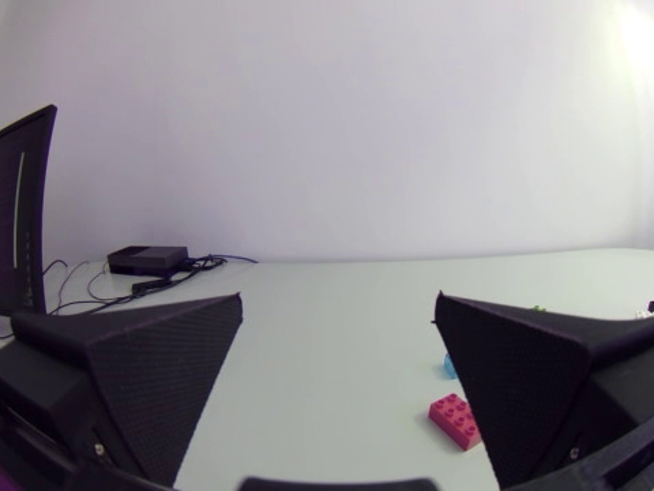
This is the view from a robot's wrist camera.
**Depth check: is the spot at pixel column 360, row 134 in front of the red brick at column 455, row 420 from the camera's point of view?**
nope

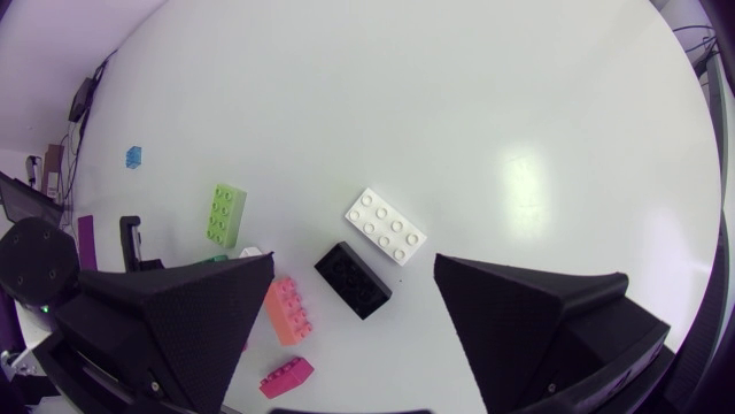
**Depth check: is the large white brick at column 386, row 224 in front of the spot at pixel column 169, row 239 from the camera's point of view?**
yep

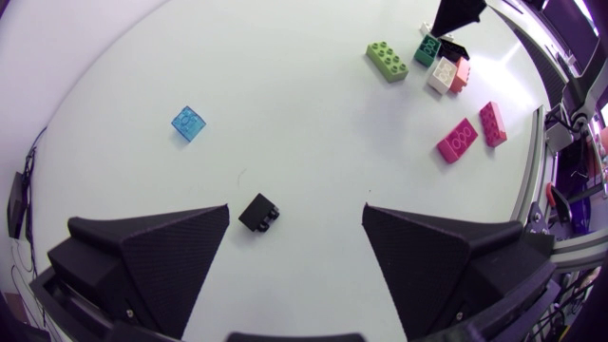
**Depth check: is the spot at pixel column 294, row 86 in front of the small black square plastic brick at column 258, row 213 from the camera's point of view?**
nope

